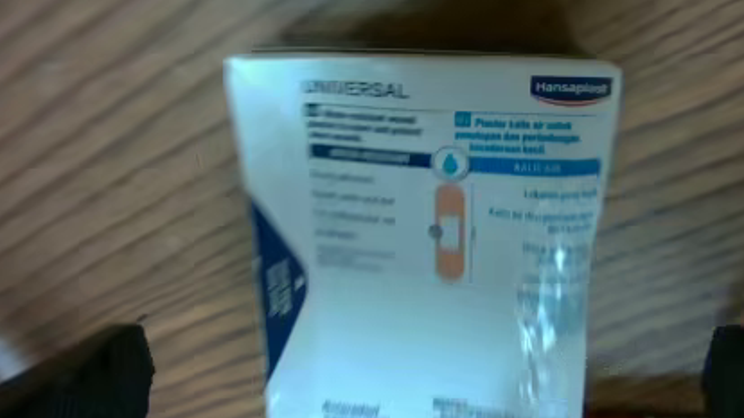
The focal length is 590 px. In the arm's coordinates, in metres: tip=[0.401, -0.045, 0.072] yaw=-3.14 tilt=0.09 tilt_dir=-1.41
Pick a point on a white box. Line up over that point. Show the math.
White box: pixel (426, 158)
Spot straight below the gripper: (421, 245)
Error right in the picture: about 0.001 m
Error up in the picture: about 0.021 m
Picture right, in the arm's axes = (cos(yaw), sin(yaw)) = (cos(-3.14), sin(-3.14)) = (-1.000, -0.002)
Picture up, in the arm's axes = (-sin(yaw), cos(yaw)) = (0.002, -1.000)
Move = error right * picture right + error up * picture up = 0.001 * (-1.000, -0.002) + 0.021 * (0.002, -1.000) = (-0.001, -0.021) m
New position = tip + move = (0.401, -0.045) + (-0.001, -0.021) = (0.400, -0.066) m
Length of the move = sqrt((-0.001)^2 + (-0.021)^2) = 0.021 m
Lined up before moving (within 0.02 m)? 0.021 >= 0.02, so no
